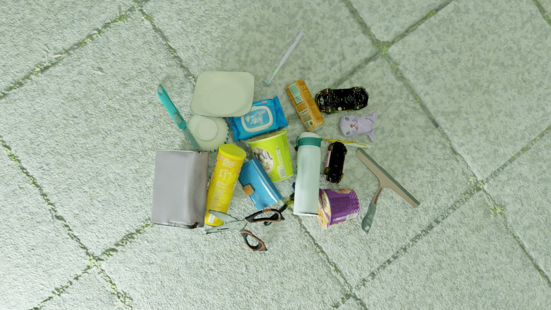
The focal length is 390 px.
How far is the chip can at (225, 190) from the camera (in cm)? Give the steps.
Edge pixels: (235, 145), (208, 225)
Real size across the line of sight ≈ 22.0 cm
Apparent size = √((235 − 208)² + (225 − 145)²) = 84 px
Depth = focal length × real size ÷ apparent size = 390 × 22.0 ÷ 84 = 102.1 cm
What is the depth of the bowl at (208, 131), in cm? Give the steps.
Edge pixels: (187, 127), (228, 127)
Real size across the line of sight ≈ 11.0 cm
Apparent size = 228 − 187 = 41 px
Depth = focal length × real size ÷ apparent size = 390 × 11.0 ÷ 41 = 104.6 cm
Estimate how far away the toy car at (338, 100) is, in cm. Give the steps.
Edge pixels: (315, 103), (368, 95)
Real size across the line of sight ≈ 15.2 cm
Apparent size = √((368 − 315)² + (103 − 95)²) = 54 px
Depth = focal length × real size ÷ apparent size = 390 × 15.2 ÷ 54 = 109.8 cm
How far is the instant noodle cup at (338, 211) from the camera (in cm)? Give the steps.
Edge pixels: (318, 209), (359, 209)
Real size across the line of sight ≈ 11.4 cm
Apparent size = 359 − 318 = 41 px
Depth = focal length × real size ÷ apparent size = 390 × 11.4 ÷ 41 = 108.4 cm
